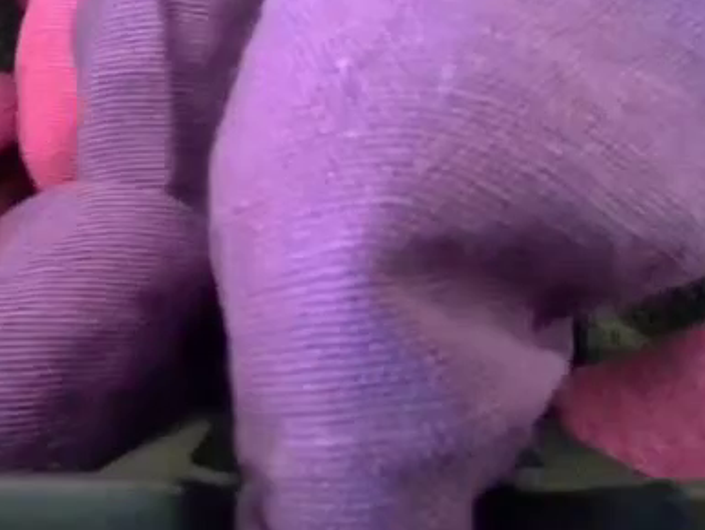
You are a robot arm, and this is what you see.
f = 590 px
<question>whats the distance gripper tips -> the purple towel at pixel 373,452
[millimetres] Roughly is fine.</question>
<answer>58 mm.</answer>
